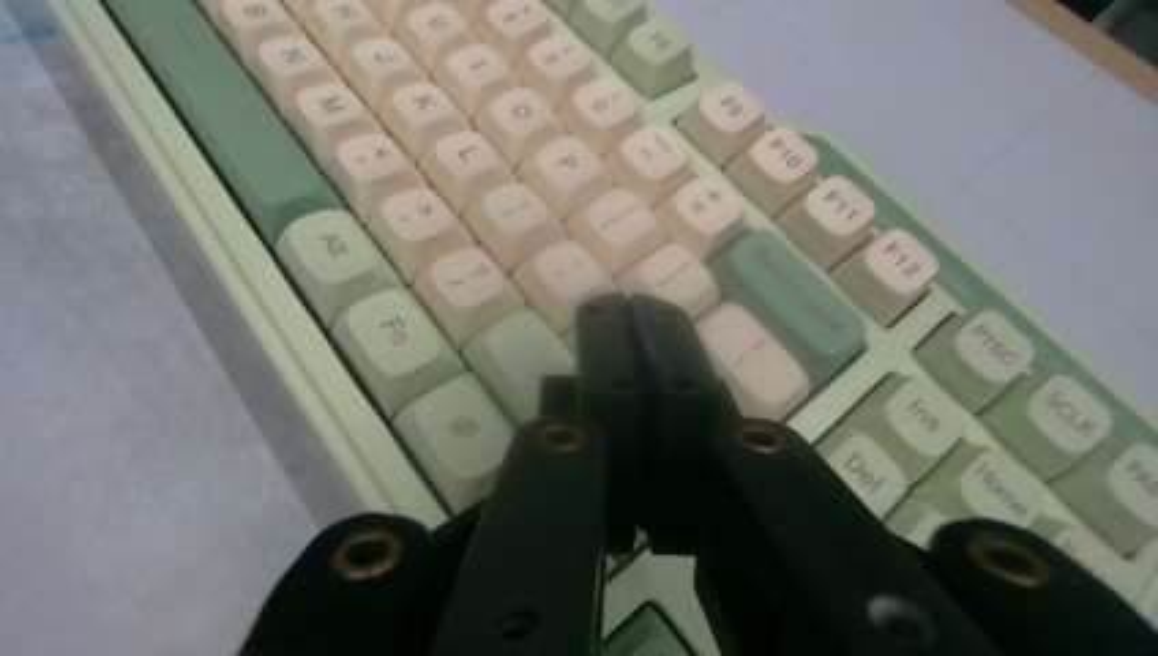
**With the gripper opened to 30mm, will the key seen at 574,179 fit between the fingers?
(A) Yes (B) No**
A

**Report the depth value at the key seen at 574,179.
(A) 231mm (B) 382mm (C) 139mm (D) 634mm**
C

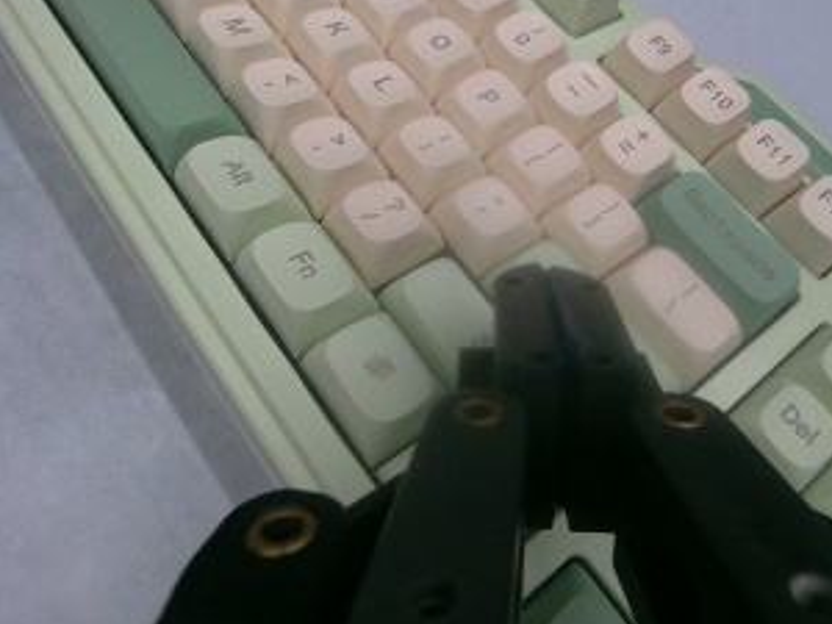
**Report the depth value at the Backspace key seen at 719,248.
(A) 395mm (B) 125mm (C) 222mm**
B

